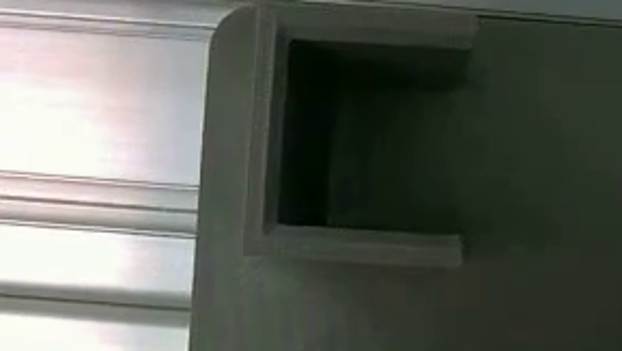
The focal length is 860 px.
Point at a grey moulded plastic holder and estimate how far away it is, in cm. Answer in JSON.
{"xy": [345, 74], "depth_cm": 15.3}
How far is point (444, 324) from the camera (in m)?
0.162
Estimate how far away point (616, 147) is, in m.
0.162
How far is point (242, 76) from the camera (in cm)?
16.2
